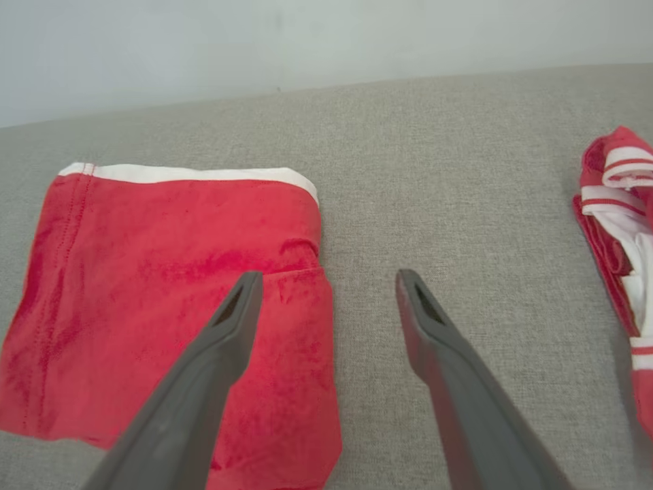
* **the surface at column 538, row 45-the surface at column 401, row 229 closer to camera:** surface at column 401, row 229
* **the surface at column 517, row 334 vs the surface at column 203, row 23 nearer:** surface at column 517, row 334
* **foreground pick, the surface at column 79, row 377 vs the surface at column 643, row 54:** surface at column 79, row 377
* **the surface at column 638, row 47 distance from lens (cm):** 43.3
